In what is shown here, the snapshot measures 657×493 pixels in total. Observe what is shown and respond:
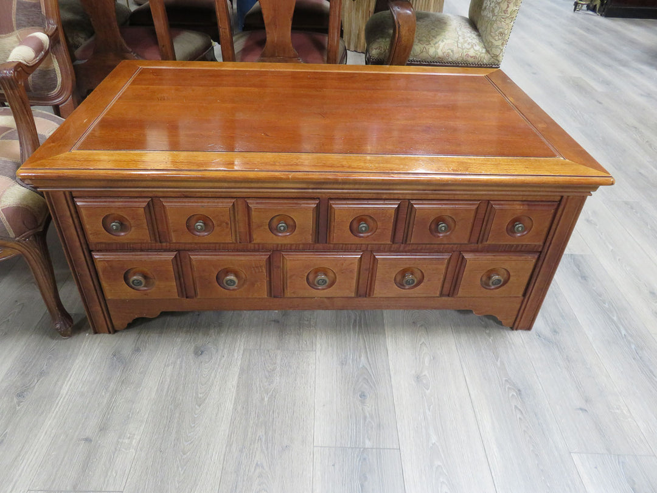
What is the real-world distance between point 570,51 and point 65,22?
3.42 meters

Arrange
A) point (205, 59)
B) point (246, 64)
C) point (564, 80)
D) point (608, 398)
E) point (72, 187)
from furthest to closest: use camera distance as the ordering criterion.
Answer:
point (564, 80) > point (205, 59) > point (246, 64) > point (608, 398) > point (72, 187)

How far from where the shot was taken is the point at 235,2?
3.60 m

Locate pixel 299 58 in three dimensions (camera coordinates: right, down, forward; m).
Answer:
(-0.10, -0.67, 1.69)

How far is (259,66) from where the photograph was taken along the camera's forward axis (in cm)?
142

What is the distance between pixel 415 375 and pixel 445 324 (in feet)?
0.67

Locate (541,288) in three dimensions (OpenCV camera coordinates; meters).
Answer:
(0.55, 0.11, 1.21)

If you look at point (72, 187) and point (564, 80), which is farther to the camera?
point (564, 80)

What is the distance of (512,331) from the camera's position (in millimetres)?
1317

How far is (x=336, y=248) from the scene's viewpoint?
112 cm

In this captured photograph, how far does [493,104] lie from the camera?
4.21 feet

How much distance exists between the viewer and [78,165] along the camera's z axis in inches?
37.4

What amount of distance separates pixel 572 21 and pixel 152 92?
15.0 ft

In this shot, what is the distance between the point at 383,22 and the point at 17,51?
4.40 ft

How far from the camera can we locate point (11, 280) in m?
1.40

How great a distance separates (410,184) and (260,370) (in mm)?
590

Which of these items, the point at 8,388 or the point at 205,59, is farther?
the point at 205,59

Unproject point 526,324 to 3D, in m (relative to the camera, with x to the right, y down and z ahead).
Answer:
(0.55, 0.21, 1.30)

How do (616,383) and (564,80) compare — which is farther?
(564,80)

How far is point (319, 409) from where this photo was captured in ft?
3.61

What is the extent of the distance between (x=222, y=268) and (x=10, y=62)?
25.4 inches

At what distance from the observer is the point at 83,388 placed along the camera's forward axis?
3.67 feet

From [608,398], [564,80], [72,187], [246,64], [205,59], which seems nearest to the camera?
[72,187]
